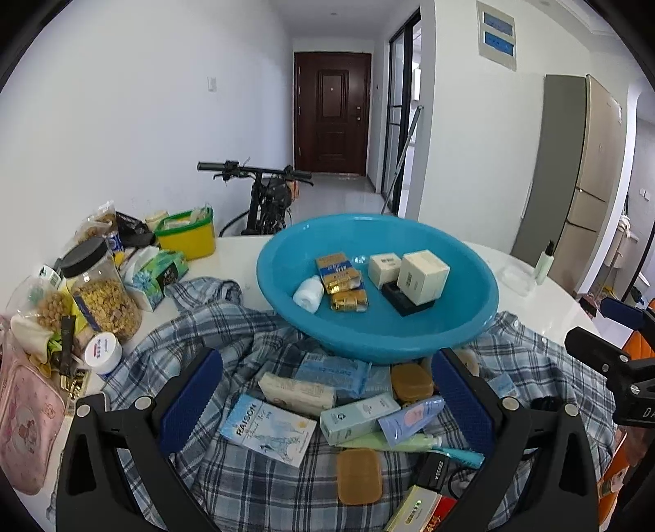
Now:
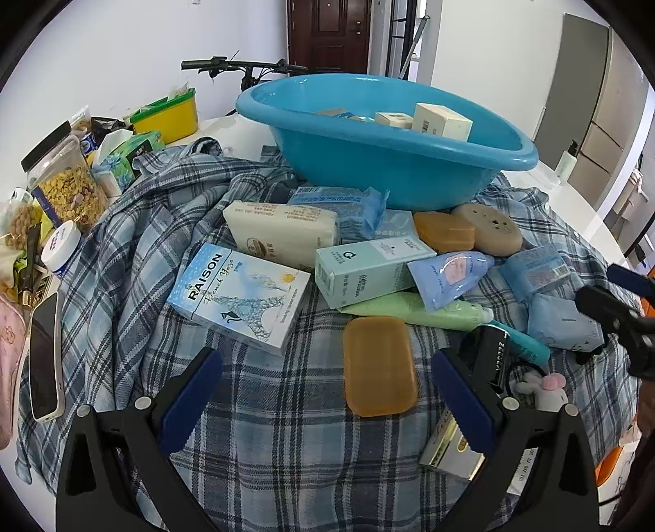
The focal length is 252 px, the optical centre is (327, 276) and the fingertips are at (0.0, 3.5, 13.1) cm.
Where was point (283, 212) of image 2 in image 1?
[299, 388]
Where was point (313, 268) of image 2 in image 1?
[318, 416]
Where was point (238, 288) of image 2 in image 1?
[269, 430]
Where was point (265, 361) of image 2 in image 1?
[287, 471]
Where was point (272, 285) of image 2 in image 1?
[292, 428]
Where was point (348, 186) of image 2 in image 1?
[343, 356]
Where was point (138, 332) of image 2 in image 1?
[197, 450]
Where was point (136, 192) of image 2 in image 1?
[177, 334]
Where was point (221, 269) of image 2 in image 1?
[257, 415]
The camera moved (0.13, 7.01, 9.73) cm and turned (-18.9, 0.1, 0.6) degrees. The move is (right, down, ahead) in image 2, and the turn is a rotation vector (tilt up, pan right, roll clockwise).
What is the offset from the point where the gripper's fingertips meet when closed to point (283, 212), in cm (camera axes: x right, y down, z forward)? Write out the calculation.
Match in image 1: (299, 388)
Lens distortion: too large to triangulate
Estimated depth ≈ 15.2 cm
Right of the camera = (x − centre x) × depth ÷ focal length = (283 − 327) × 15.2 ÷ 252 = -2.7 cm
Down from the camera = (y − centre y) × depth ÷ focal length = (212 − 276) × 15.2 ÷ 252 = -3.9 cm
From the fingertips = (right, down, depth) − fingertips = (-2.7, -3.9, 15.2) − (0.0, 3.5, 13.1) = (-2.7, -7.4, 2.1) cm
Between the fingers? no
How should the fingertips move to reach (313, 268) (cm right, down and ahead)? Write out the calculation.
Match in image 1: (318, 416)
Lens distortion: too large to triangulate
Estimated depth ≈ 17.7 cm
Right of the camera = (x − centre x) × depth ÷ focal length = (313 − 327) × 17.7 ÷ 252 = -1.0 cm
Down from the camera = (y − centre y) × depth ÷ focal length = (268 − 276) × 17.7 ÷ 252 = -0.6 cm
From the fingertips = (right, down, depth) − fingertips = (-1.0, -0.6, 17.7) − (0.0, 3.5, 13.1) = (-1.0, -4.1, 4.6) cm
Between the fingers? no
